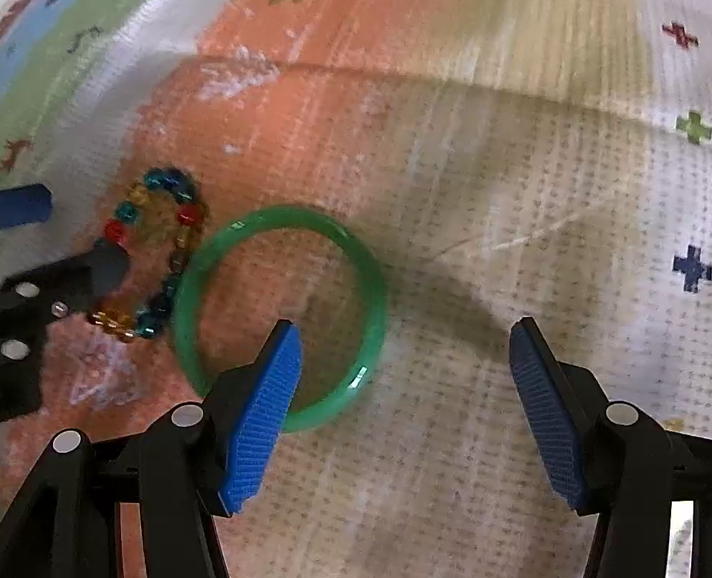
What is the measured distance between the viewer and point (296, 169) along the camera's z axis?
5.96 inches

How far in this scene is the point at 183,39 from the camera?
18.9 centimetres

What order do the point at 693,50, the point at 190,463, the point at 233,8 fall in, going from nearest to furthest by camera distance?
the point at 190,463 < the point at 693,50 < the point at 233,8

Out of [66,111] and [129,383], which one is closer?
[129,383]

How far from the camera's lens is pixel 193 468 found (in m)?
0.072

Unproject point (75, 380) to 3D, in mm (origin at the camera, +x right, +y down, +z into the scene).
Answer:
(-111, 40, 146)

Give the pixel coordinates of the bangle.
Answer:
[374, 299]

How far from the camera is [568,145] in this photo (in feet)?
0.427

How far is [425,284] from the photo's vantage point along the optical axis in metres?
0.131

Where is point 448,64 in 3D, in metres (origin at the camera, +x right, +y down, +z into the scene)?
(0.034, -0.085, 0.150)

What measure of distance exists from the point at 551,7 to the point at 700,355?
0.154 metres

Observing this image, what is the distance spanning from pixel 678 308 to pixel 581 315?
3.3 centimetres

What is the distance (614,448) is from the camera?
67 millimetres

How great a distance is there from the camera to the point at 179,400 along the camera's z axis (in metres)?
0.137

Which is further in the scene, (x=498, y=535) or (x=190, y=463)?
(x=498, y=535)

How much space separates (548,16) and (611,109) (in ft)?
0.181

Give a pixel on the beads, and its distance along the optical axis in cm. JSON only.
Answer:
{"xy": [156, 251], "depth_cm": 15.5}

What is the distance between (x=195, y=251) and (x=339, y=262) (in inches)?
2.14

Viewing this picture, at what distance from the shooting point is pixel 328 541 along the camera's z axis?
115mm
